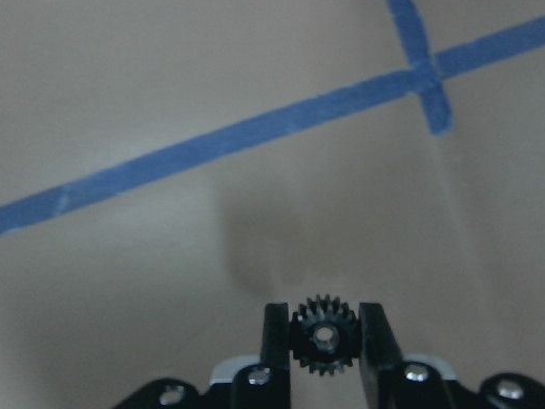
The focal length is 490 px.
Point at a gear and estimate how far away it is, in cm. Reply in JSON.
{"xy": [326, 327], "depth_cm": 14.1}
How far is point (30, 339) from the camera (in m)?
0.18
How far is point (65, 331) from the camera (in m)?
0.18
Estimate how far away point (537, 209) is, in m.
0.18
